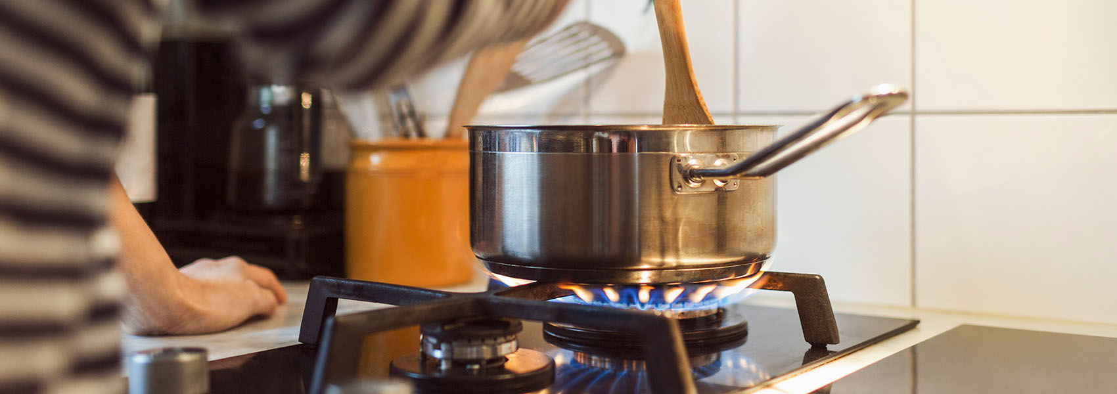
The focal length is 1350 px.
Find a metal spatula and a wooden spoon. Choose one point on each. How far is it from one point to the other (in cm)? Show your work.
Metal spatula: pixel (563, 55), depth: about 113.4 cm
Wooden spoon: pixel (480, 83), depth: about 112.2 cm
Difference in the image plane: about 7.3 cm
Depth difference = 113.4 - 112.2 = 1.2 cm
Distance = sqrt(difference in the image plane^2 + depth difference^2) = sqrt(7.3^2 + 1.2^2) = 7.4 cm
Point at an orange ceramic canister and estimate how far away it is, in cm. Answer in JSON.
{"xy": [409, 212], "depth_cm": 108.6}
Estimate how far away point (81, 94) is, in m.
0.470
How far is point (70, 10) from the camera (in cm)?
46.5
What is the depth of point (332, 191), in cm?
117.8
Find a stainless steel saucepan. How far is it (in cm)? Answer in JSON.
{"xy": [639, 196], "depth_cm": 74.3}
